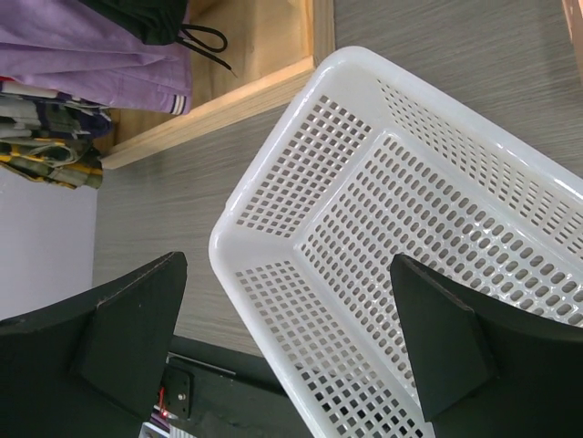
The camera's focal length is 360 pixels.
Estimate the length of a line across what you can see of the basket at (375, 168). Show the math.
Actual span: about 26.9 cm
Edges: (304, 420), (493, 124)
Span in pixels = sqrt((493 - 304)^2 + (420 - 124)^2) = 351 px
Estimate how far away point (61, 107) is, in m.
0.55
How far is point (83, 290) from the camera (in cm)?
79.7
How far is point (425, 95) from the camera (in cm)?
26.0
